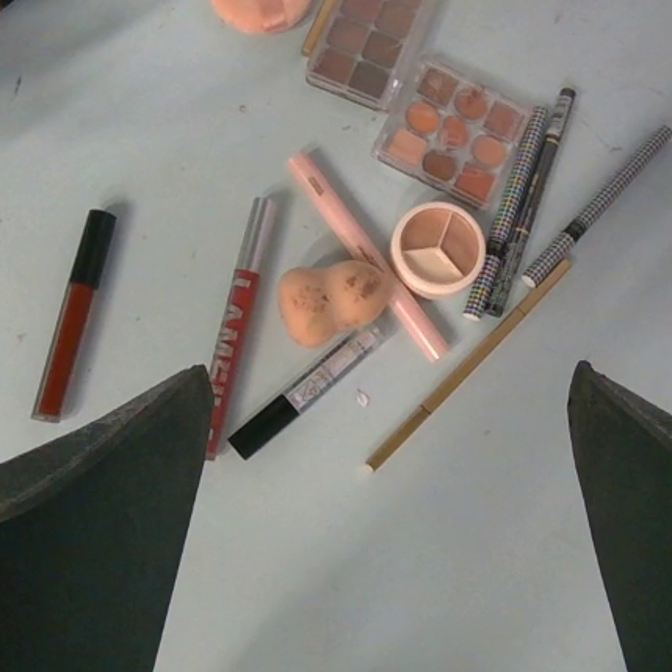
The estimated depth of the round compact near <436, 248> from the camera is thirty-five centimetres.
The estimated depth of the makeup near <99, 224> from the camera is thirty-three centimetres.
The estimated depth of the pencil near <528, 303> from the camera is thirty-six centimetres.
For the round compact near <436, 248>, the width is five centimetres.
